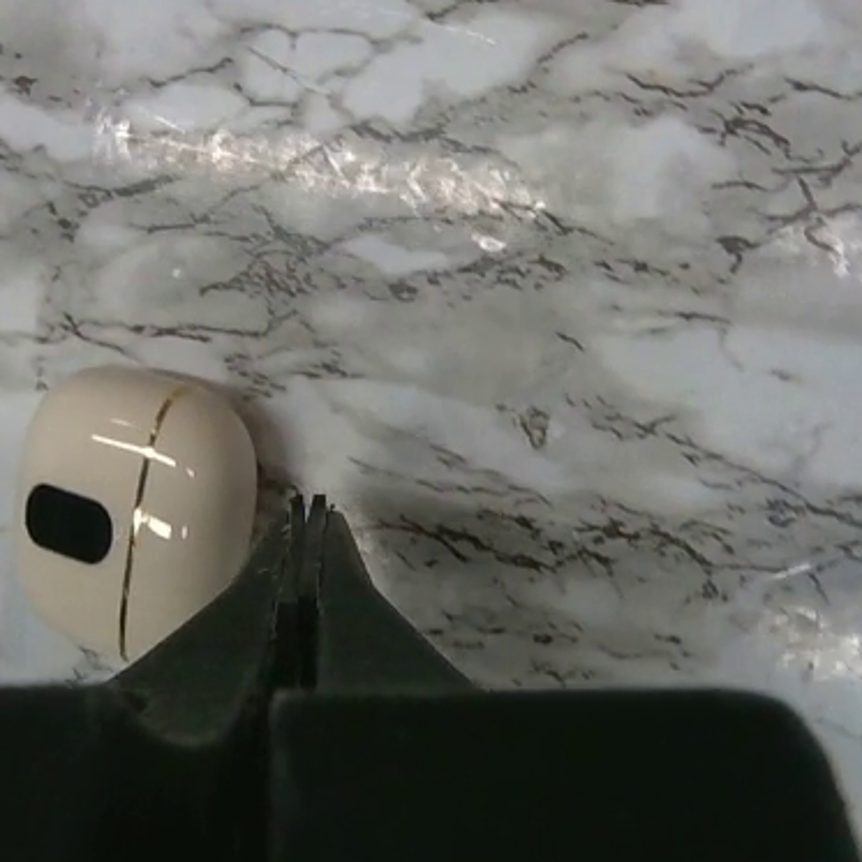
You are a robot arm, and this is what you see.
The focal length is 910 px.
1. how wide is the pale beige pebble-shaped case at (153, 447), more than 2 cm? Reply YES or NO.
YES
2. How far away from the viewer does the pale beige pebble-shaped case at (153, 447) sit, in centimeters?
15.4 cm
